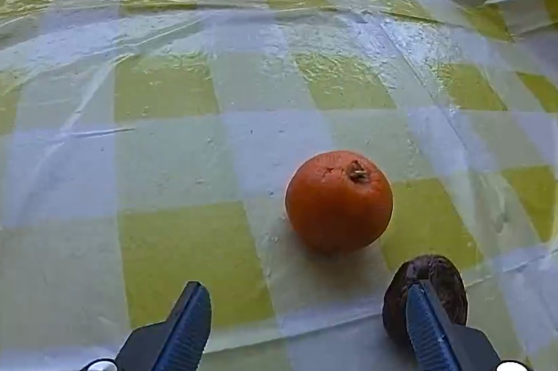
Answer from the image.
[request] To place a cup beside the orange at (338, 201) on the side away from the dark wrinkled fruit at (436, 268), should it go right or left of the orange at (338, 201) in the image?
[reply] Left.
[request] Which half, bottom or top, does the dark wrinkled fruit at (436, 268) occupy after the frame is given a three-quarter turn clockwise?
[reply] Top.
